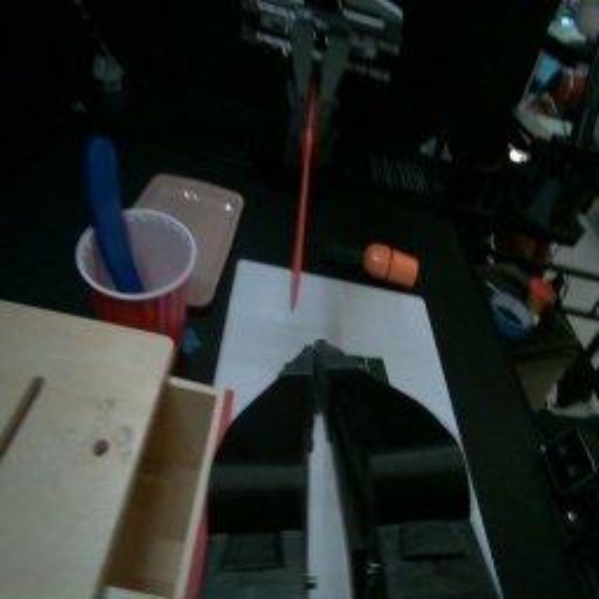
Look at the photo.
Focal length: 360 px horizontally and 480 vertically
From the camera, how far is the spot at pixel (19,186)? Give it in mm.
About 512 mm from the camera.
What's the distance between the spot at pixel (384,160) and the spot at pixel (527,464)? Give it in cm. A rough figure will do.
It comes to 56 cm.
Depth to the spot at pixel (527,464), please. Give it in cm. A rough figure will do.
Maybe 39 cm.
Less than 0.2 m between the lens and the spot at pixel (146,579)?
no
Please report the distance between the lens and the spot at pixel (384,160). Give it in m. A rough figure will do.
I'd say 0.80 m.
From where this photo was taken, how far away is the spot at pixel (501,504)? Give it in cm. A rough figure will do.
Roughly 36 cm.
